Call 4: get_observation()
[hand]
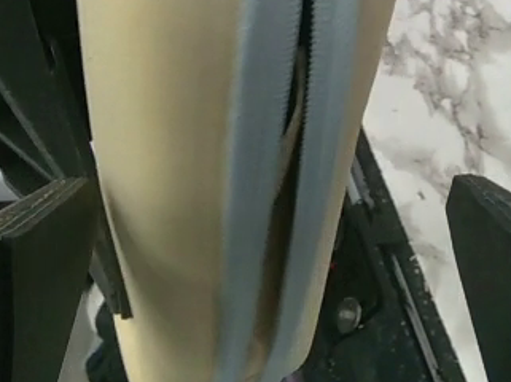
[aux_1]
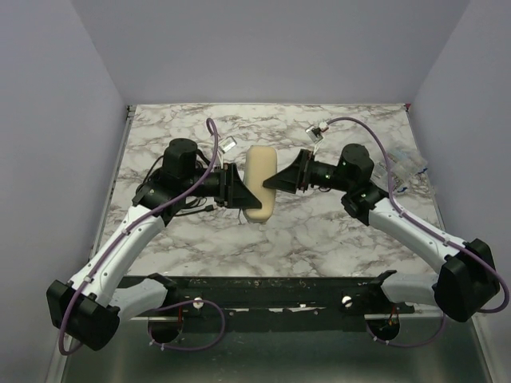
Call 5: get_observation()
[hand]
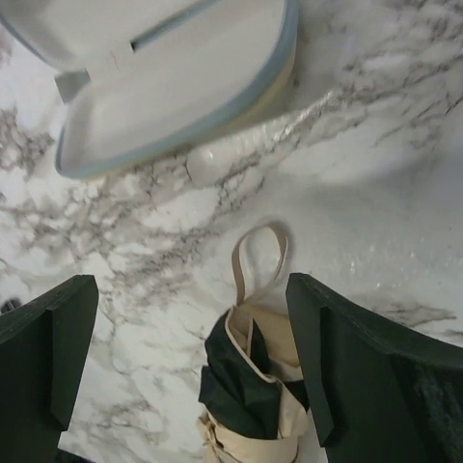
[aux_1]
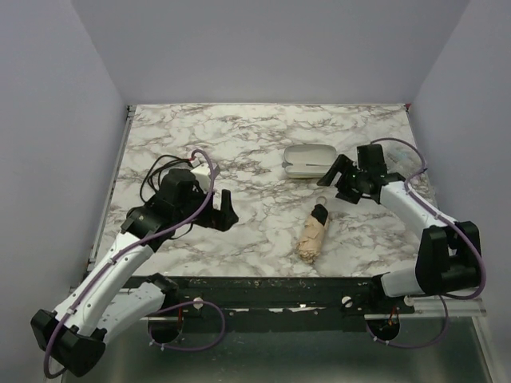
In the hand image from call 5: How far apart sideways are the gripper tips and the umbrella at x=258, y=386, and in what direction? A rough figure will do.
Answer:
Something like 3 centimeters right.
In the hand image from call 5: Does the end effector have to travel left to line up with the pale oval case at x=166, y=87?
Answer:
yes
